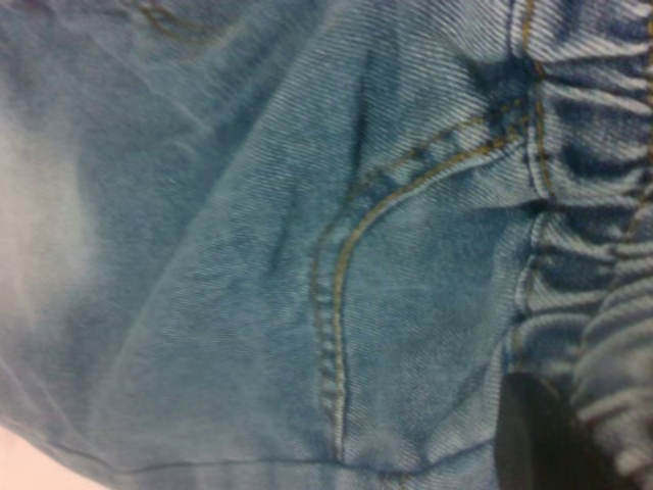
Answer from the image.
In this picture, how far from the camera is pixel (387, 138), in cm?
about 14.9 centimetres
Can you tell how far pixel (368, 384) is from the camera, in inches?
about 6.9 inches
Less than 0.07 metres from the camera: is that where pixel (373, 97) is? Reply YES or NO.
NO
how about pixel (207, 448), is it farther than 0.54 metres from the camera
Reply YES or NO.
NO
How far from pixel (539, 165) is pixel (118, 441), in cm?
about 19.0 centimetres
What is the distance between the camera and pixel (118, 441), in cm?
about 24.1 centimetres
